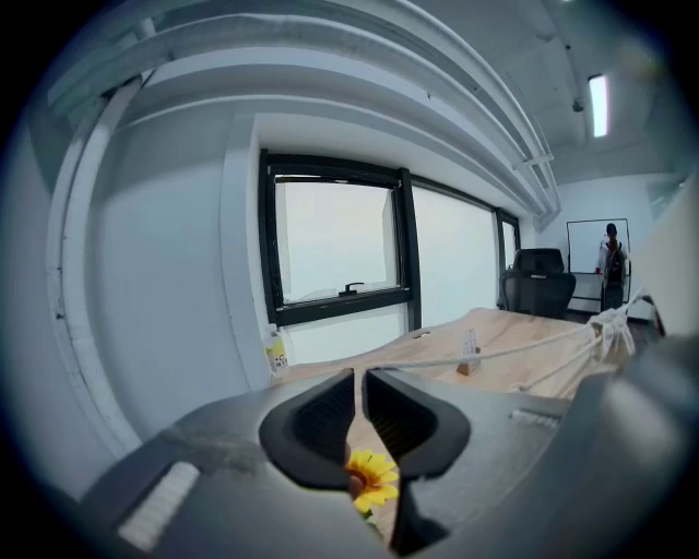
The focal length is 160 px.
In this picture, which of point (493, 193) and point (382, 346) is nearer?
point (382, 346)

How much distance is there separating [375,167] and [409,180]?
0.857 ft

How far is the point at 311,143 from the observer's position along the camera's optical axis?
70.7cm

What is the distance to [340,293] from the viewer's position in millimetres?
1004

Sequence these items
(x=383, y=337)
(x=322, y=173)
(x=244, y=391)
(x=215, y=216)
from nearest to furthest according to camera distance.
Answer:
(x=215, y=216), (x=244, y=391), (x=322, y=173), (x=383, y=337)

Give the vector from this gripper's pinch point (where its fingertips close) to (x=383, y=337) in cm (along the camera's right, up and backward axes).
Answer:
(20.4, -32.8, -100.2)

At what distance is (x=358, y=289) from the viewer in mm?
1039

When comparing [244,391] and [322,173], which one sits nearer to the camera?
[244,391]

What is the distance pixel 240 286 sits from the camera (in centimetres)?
48.6

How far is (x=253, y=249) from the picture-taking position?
58.9 centimetres

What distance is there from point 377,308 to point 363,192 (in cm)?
77.3

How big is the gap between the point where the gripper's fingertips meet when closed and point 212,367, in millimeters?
671

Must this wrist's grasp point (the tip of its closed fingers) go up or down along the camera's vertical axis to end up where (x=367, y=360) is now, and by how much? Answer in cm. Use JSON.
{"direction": "down", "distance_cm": 25.4}

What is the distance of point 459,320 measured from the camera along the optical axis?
35.31 inches

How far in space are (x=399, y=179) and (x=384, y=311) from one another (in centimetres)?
92.5

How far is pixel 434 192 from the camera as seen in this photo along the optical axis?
1233mm

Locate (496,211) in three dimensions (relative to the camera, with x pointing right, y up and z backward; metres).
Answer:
(1.866, 0.949, -1.656)

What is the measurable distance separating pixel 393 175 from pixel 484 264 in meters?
1.449

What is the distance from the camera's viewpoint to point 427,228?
3.952ft

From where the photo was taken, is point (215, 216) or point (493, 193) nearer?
point (215, 216)

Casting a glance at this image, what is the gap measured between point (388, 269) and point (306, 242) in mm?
569

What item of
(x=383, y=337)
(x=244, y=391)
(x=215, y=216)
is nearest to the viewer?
(x=215, y=216)

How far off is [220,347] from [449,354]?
2.817 feet

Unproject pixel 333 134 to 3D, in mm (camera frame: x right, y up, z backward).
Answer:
(-100, 746, -657)

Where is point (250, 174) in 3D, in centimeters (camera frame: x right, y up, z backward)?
(-40.2, 42.9, -51.3)

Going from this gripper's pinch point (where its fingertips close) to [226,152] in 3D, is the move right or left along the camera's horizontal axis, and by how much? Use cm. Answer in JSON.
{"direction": "left", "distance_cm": 47.4}

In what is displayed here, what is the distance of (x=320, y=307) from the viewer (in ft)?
2.941
